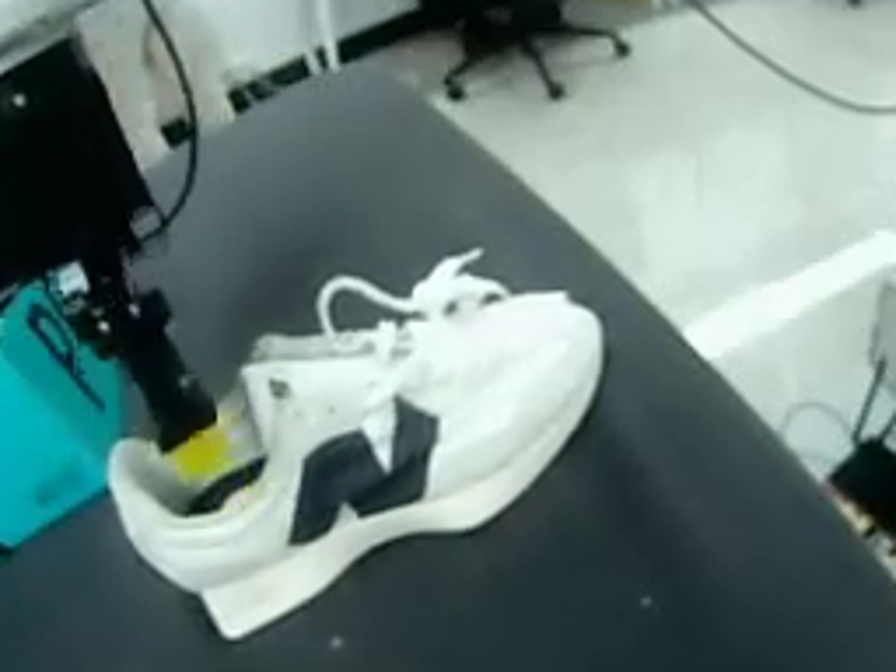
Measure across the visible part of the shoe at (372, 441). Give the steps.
True span ~ 13.0 cm
Endpoints: (294, 340), (441, 531)
Apparent span = sqrt((441 - 294)**2 + (531 - 340)**2) = 241 px
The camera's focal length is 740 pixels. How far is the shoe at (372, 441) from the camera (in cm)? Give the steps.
Depth = focal length * true span / apparent span = 740 * 13.0 / 241 = 39.9 cm
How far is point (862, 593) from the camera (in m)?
0.335
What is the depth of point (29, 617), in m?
0.439
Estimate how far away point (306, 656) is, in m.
0.382
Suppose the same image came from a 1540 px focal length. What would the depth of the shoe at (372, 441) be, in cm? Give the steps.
Depth = focal length * true span / apparent span = 1540 * 13.0 / 241 = 83.1 cm
